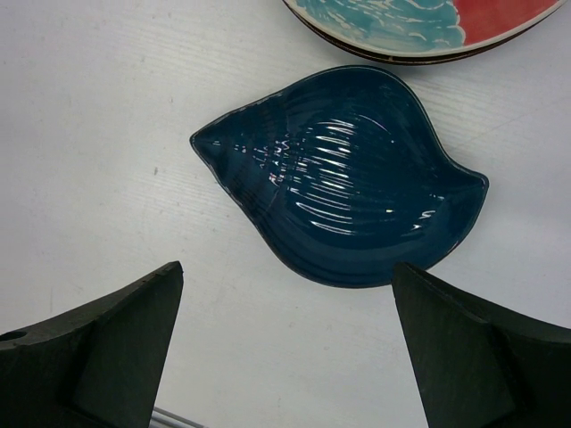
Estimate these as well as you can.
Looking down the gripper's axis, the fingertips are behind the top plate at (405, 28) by 132 millimeters.
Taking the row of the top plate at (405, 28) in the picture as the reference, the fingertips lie below it.
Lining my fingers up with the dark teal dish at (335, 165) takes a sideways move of 37 millimeters to the right.
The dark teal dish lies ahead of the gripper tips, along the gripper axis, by 119 millimeters.
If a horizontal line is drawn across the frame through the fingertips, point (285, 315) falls below it.
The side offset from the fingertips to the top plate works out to 70 millimeters to the right.
